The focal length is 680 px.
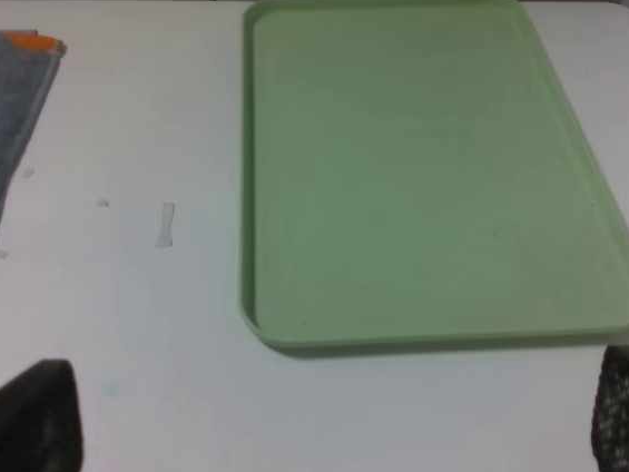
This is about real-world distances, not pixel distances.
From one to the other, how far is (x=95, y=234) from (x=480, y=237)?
0.881 feet

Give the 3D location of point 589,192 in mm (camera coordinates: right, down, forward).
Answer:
(203, -33, 503)

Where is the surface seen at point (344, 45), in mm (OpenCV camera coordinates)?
(27, -171, 608)

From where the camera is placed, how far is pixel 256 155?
0.523 m

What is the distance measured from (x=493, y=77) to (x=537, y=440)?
1.051ft

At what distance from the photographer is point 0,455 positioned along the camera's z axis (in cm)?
8.5

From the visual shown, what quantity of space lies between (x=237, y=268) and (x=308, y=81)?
0.201m

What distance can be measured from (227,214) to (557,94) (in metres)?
0.294

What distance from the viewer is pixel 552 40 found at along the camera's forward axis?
617 millimetres

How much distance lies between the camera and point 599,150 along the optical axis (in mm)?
530

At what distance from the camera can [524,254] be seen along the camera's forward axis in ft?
1.531

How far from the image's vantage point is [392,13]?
63.9cm

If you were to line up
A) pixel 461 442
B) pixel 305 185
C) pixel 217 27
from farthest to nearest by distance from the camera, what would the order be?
pixel 217 27 → pixel 305 185 → pixel 461 442

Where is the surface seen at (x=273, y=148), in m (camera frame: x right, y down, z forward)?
(-0.032, -0.068, 0.527)

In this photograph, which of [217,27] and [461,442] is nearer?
[461,442]

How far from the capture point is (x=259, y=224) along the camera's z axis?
481 millimetres

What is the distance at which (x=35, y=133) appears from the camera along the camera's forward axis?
21.03 inches

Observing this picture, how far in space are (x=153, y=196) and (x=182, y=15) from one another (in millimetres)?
225

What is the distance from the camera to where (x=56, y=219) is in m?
0.481

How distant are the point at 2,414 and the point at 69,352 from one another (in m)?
0.349

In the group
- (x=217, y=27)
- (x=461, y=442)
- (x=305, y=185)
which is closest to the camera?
(x=461, y=442)

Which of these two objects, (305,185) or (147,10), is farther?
(147,10)

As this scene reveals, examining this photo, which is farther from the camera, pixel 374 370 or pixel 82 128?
pixel 82 128
